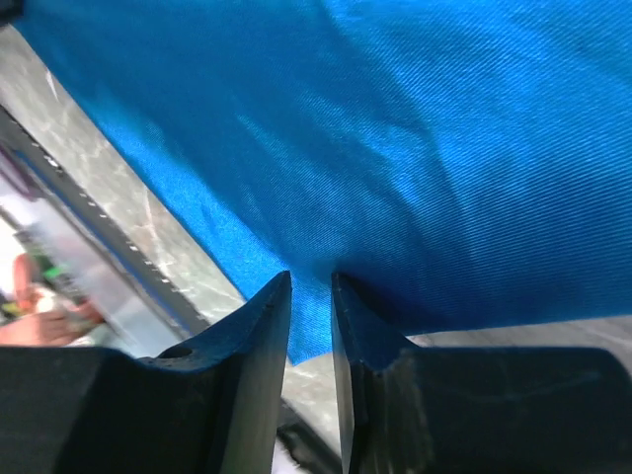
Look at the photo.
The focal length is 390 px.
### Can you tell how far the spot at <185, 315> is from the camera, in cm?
Approximately 33.9 cm.

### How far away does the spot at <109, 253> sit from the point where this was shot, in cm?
Approximately 37.4 cm.

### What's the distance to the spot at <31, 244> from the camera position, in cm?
Approximately 79.0 cm.

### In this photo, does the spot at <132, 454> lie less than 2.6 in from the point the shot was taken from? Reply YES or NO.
YES.

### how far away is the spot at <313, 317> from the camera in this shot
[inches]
Approximately 6.4 in.

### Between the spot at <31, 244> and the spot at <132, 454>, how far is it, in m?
Approximately 0.948 m.

